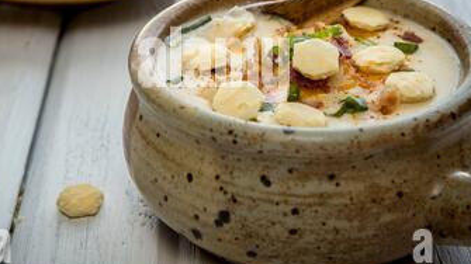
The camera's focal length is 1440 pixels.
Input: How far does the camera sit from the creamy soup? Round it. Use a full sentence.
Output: The distance from the camera to the creamy soup comes out to 51 centimetres.
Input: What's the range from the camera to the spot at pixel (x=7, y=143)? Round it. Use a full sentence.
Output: From the lens, the spot at pixel (x=7, y=143) is about 59 centimetres away.
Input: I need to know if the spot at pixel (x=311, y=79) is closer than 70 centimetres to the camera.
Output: yes
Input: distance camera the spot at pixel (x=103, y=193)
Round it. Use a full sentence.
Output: The distance from the camera to the spot at pixel (x=103, y=193) comes out to 56 centimetres.
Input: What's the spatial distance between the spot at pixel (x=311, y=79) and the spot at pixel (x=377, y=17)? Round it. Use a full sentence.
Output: Taking depth into account, the spot at pixel (x=311, y=79) and the spot at pixel (x=377, y=17) are 6 centimetres apart.
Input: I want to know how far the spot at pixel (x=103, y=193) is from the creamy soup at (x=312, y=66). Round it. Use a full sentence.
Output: A string stretched from the spot at pixel (x=103, y=193) to the creamy soup at (x=312, y=66) would measure 10 centimetres.
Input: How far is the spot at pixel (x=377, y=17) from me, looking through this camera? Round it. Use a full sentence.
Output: Along the camera's viewing axis, the spot at pixel (x=377, y=17) is 56 centimetres out.
